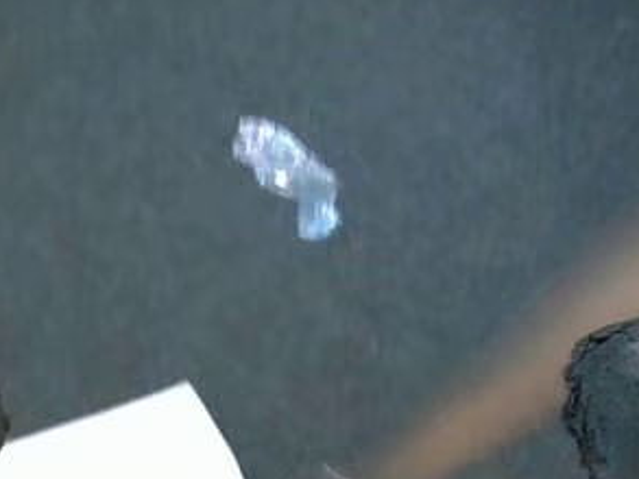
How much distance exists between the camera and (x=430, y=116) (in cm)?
96.2

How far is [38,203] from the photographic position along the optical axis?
2.743 feet

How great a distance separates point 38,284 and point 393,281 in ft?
1.097

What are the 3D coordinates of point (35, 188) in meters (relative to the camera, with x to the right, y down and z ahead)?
(-0.277, -0.051, 0.844)

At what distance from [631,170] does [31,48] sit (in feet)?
2.086

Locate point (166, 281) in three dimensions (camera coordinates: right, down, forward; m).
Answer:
(-0.143, 0.040, 0.819)

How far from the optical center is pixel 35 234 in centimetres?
82.0

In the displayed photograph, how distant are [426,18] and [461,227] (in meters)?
0.265

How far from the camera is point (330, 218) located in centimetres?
87.6

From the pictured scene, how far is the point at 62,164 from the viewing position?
86.2 centimetres

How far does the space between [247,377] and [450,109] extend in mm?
374

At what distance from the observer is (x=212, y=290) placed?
0.820 meters

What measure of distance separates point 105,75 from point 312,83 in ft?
0.715

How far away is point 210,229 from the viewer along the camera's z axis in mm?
852

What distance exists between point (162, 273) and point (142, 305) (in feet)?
0.126

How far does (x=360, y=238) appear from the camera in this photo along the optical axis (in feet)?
2.868

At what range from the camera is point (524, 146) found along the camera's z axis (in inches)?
37.90

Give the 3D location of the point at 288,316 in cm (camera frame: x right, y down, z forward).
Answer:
(-3.0, 7.2, 82.0)
